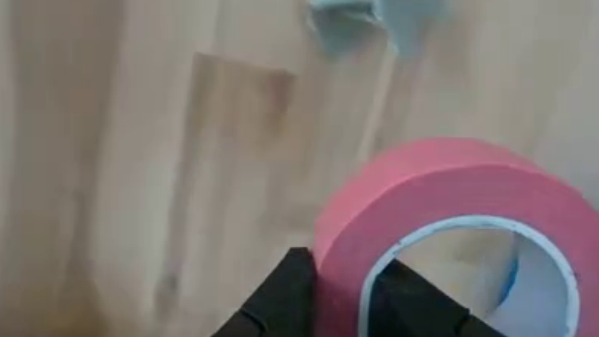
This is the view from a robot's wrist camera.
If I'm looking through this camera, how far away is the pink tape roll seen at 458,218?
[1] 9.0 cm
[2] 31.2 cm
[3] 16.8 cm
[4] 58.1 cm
1
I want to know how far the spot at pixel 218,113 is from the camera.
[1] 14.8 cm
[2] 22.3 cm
2
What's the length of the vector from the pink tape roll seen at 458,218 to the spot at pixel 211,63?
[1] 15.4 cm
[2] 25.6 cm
1
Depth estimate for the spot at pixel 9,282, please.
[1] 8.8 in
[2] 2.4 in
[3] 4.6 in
1
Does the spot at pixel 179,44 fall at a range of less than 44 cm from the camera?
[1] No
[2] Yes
2
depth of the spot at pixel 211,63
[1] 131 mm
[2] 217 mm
2
